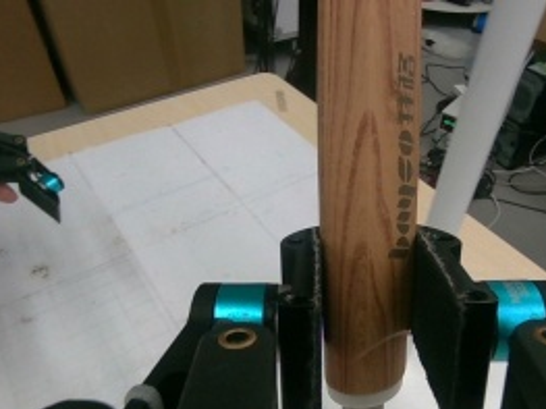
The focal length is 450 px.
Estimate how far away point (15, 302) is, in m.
0.394
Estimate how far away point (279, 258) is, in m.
0.443
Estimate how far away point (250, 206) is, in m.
0.495
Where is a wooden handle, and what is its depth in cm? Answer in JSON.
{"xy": [370, 28], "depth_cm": 8.3}
